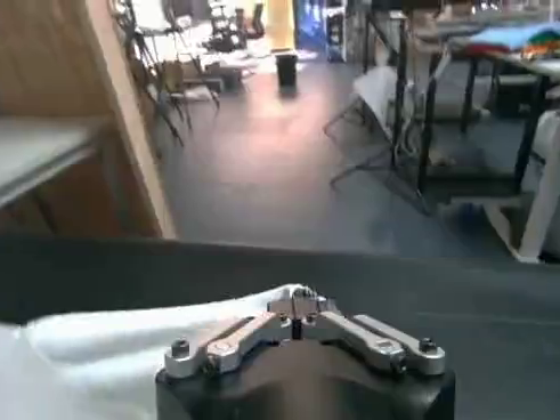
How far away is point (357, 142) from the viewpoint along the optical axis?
3123 millimetres

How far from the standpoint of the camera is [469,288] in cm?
35.0

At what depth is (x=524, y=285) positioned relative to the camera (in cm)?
34.6

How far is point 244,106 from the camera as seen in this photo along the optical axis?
4.36 meters

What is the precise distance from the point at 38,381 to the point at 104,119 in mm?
920

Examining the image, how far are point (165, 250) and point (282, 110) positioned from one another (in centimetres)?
385.7

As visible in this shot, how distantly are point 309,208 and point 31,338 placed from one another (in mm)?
1954

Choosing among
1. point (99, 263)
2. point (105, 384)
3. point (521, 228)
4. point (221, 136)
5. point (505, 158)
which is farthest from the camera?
point (221, 136)

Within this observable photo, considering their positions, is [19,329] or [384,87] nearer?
[19,329]

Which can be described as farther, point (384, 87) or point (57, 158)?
point (384, 87)

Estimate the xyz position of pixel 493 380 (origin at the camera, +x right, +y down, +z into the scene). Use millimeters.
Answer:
(155, 124, 268)

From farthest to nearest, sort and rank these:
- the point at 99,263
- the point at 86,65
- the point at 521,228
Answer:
1. the point at 521,228
2. the point at 86,65
3. the point at 99,263

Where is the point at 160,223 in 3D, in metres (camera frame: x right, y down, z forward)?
(-0.351, 0.039, 1.082)

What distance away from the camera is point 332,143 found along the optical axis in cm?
314.7

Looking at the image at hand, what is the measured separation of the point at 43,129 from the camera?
1.03 meters

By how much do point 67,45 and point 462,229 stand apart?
72.13 inches

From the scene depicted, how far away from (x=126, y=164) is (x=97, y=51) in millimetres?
340

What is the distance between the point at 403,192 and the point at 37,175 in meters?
1.96

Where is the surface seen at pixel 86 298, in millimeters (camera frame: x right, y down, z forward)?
(-204, 93, 384)

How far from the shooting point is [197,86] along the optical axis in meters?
4.99

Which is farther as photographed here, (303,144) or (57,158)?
(303,144)

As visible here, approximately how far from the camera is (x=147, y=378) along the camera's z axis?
0.947 ft

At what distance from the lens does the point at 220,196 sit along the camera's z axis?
96.82 inches
